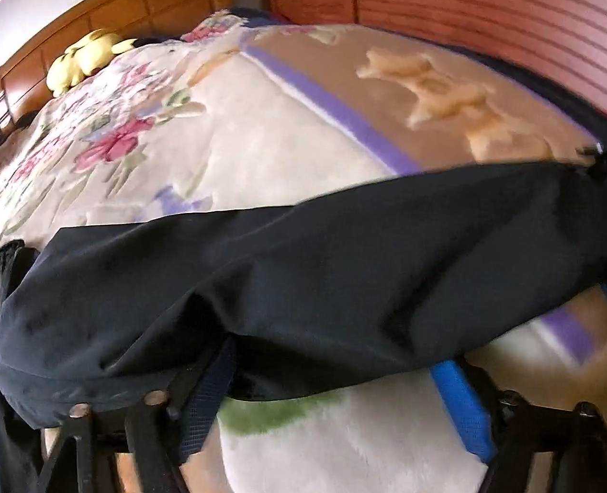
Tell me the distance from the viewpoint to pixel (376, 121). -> 167 mm
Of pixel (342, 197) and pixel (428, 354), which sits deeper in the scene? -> pixel (342, 197)
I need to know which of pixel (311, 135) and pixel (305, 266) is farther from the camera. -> pixel (311, 135)
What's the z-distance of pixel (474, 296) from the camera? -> 92 mm
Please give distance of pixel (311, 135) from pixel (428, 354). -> 145 mm
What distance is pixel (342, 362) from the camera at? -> 98 mm
